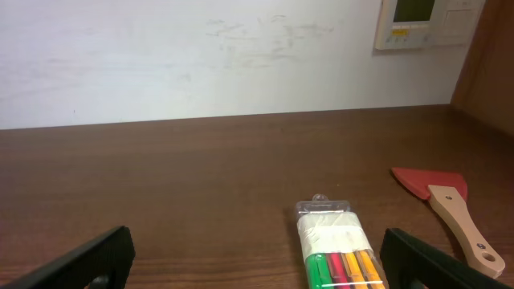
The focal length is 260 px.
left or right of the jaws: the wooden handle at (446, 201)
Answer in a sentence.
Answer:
With the gripper as reference, the wooden handle at (446, 201) sits to the right.
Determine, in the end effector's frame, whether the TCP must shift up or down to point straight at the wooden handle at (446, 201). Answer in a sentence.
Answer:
To aim directly at the wooden handle at (446, 201), the end effector must shift, in its own frame, down.
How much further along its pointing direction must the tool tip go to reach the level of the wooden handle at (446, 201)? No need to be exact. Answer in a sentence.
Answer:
The wooden handle at (446, 201) lies ahead of the gripper tips, along the gripper axis, by 0.20 metres.
